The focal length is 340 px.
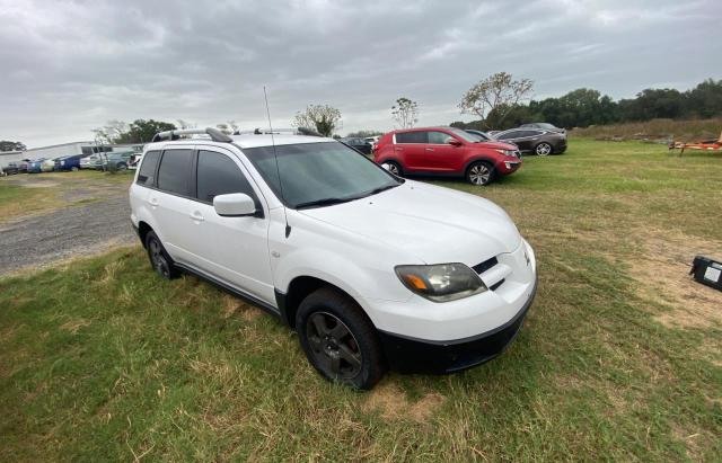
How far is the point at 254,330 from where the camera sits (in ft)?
9.83

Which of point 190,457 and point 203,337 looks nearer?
point 190,457

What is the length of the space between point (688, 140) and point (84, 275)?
26.6 m

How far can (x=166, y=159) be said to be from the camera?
3.67m

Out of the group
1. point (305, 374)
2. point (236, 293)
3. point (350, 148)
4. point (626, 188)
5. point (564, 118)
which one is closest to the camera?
point (305, 374)

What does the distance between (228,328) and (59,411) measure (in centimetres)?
120

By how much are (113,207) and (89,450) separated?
9.66 meters

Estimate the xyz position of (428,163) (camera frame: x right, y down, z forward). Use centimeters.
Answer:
(190, -191, 959)

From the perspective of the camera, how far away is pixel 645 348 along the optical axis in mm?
2479

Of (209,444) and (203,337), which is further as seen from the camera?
(203,337)

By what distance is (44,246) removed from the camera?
6.22 metres

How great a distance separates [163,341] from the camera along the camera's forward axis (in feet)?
9.60

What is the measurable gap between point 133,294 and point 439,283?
354cm

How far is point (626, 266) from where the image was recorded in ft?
12.3

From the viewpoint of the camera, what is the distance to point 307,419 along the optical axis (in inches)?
81.4

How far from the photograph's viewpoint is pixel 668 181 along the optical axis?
8055mm

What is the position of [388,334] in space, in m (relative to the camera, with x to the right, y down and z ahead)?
(0.16, 0.58, 1.91)

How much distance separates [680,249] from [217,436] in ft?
17.4

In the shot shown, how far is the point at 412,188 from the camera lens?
3.05 m

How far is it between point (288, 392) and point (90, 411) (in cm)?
133

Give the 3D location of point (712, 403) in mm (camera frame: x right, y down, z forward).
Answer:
(2084, 1024, 2012)

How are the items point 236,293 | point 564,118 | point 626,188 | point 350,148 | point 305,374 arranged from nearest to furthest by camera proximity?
point 305,374 → point 236,293 → point 350,148 → point 626,188 → point 564,118
